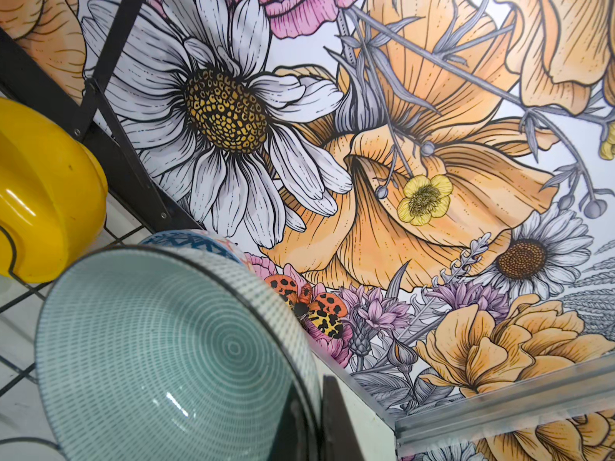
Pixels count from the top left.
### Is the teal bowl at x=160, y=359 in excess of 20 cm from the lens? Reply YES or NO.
NO

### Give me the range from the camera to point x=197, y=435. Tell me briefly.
Looking through the camera, point x=197, y=435 is about 12.9 cm away.

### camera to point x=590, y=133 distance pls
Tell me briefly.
Point x=590, y=133 is at a depth of 25.1 cm.

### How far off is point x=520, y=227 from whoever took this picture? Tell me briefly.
The photo places point x=520, y=227 at a depth of 29.7 cm.

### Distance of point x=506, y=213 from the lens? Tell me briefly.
The z-distance from the camera to point x=506, y=213 is 29.4 cm.

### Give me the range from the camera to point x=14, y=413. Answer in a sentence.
As far as I can tell, point x=14, y=413 is 14.6 cm from the camera.

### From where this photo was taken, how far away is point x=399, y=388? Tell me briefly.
Point x=399, y=388 sits 44.3 cm from the camera.

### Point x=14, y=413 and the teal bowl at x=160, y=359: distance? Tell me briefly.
Point x=14, y=413 and the teal bowl at x=160, y=359 are 10.1 cm apart.

